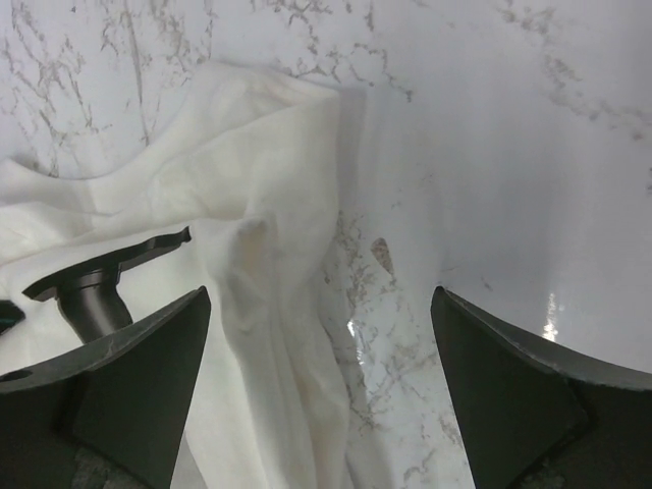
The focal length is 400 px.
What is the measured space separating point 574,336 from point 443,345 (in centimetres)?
4.8

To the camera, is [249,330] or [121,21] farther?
[121,21]

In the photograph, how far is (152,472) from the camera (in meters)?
0.101

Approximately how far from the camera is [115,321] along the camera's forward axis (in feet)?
0.582

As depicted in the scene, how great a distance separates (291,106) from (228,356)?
0.099m

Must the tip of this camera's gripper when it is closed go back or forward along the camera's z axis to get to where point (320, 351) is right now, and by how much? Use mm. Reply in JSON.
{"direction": "forward", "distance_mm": 20}

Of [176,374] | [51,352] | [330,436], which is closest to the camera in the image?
[176,374]

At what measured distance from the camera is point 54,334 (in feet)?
0.710

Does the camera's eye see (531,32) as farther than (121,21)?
No

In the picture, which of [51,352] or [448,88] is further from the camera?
[51,352]

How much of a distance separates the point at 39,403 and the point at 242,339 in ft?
0.287

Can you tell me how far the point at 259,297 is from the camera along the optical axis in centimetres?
15.2

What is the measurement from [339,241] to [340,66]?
7.1 centimetres

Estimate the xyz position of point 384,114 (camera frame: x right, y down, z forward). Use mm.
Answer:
(24, -51, 155)

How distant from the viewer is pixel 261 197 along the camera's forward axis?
0.159 meters

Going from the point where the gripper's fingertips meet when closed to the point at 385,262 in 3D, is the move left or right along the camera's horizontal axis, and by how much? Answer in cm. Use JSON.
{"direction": "right", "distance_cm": 2.7}

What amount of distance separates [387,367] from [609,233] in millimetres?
95

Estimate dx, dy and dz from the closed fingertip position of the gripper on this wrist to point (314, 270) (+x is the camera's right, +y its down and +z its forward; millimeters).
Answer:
(-2, -10, 20)

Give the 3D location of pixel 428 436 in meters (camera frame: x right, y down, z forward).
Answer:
(0.043, 0.079, 0.165)

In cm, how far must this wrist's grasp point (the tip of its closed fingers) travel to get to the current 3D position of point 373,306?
2.9

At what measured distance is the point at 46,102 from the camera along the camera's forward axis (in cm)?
21.7

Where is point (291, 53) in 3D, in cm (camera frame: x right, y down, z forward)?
(-1.3, -8.0, 16.5)

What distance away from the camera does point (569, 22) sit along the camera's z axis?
5.16 inches

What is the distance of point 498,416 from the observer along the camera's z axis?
9.5 centimetres

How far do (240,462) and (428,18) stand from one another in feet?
0.615

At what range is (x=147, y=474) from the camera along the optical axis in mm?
99

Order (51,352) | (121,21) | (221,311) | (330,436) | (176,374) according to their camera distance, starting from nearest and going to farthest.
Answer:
(176,374), (221,311), (330,436), (121,21), (51,352)
